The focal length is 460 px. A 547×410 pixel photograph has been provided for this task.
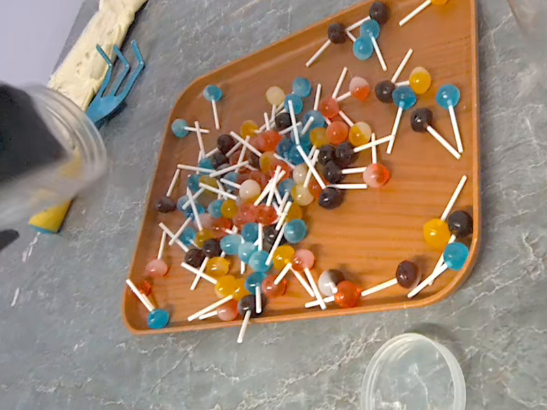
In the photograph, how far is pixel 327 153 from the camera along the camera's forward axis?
32.0 centimetres

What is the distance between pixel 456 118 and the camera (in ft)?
0.868

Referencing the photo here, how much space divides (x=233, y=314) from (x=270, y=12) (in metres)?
0.273

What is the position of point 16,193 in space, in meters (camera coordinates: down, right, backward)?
(-0.003, -0.090, -0.215)

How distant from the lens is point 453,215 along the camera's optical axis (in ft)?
0.758

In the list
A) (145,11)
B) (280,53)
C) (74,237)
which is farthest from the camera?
(145,11)

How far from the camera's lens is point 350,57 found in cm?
35.5

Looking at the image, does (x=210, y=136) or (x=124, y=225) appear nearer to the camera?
(x=210, y=136)

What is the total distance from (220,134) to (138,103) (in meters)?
0.174

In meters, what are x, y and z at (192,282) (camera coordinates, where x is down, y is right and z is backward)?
(0.056, -0.055, -0.388)

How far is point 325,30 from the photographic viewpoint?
0.381m

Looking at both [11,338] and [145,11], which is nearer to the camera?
[11,338]

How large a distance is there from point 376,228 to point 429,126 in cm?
6.7

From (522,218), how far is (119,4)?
61.9 cm

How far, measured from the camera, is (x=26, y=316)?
1.857 feet

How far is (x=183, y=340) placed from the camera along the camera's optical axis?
37.7 centimetres

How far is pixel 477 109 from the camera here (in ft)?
0.804

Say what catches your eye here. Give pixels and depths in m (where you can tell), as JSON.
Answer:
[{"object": "brown wooden tray", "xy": [370, 238], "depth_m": 0.280}, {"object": "clear plastic jar", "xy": [66, 146]}, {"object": "candies", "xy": [264, 190], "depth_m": 0.351}]
